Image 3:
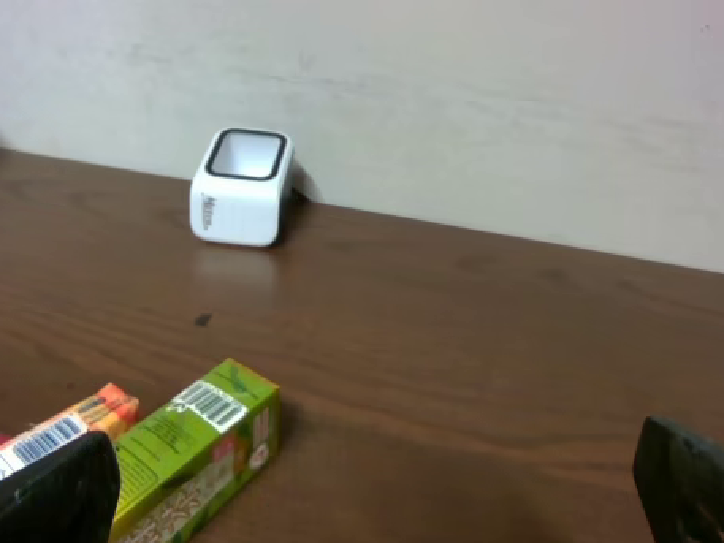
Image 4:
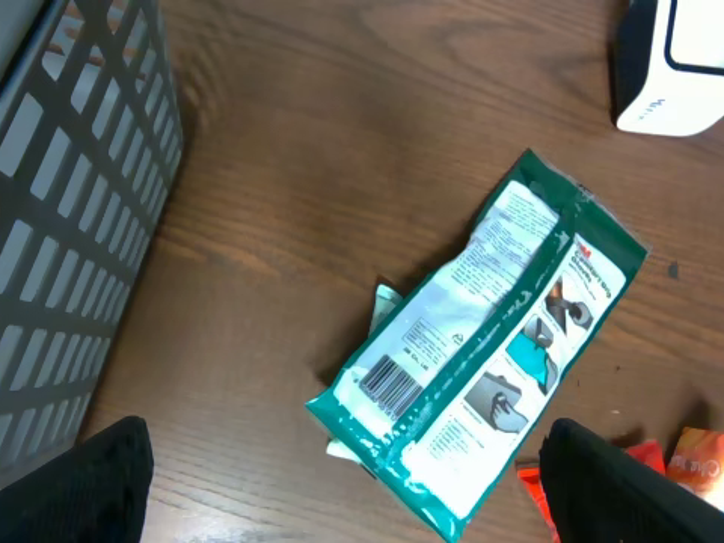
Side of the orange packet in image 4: right.
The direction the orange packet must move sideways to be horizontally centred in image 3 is right.
